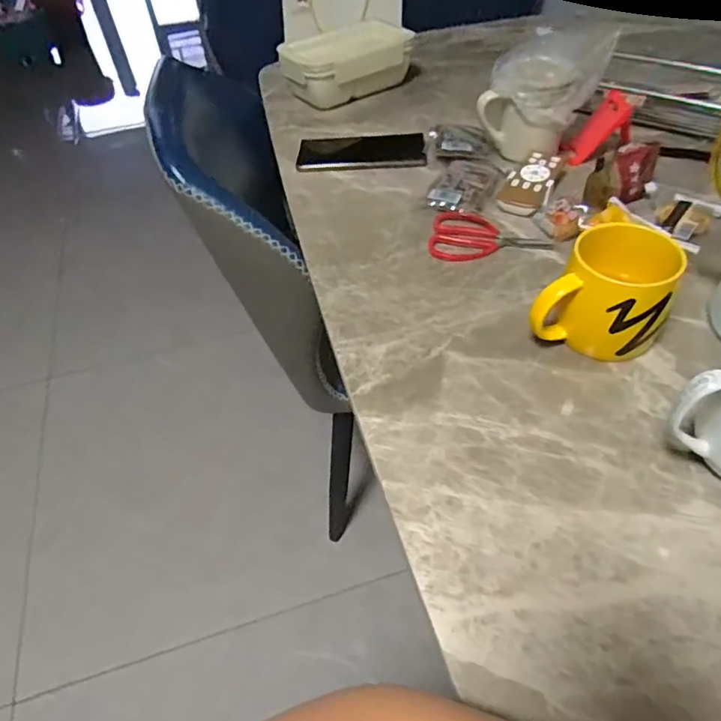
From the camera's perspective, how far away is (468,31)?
1.00 meters

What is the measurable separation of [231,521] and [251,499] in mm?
61

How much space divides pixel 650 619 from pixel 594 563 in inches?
1.57

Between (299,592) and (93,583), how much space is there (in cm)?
41.1

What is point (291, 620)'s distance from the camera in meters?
1.06

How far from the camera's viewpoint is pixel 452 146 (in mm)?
652

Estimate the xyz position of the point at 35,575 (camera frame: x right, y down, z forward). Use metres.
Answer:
(-0.647, 0.429, 1.091)

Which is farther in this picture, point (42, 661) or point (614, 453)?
point (42, 661)

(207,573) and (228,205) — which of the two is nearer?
(228,205)

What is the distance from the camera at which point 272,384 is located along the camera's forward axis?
1260mm

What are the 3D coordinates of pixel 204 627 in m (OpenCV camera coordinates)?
(-0.301, 0.517, 1.060)

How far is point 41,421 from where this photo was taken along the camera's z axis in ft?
4.49

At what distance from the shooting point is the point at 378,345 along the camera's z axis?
481mm

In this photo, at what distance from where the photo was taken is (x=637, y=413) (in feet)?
1.36

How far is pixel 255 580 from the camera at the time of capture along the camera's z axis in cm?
110.2

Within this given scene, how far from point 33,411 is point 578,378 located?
4.546ft

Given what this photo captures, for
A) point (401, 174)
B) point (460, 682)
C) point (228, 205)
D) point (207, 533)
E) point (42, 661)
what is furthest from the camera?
point (207, 533)

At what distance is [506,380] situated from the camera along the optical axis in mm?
445

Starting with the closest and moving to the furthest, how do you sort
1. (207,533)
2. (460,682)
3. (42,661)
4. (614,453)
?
(460,682) < (614,453) < (42,661) < (207,533)

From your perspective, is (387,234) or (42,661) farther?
(42,661)

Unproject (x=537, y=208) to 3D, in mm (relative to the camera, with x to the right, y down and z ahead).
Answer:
(190, -163, 587)

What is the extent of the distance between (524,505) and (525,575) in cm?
4.7

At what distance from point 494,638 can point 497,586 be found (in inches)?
1.17
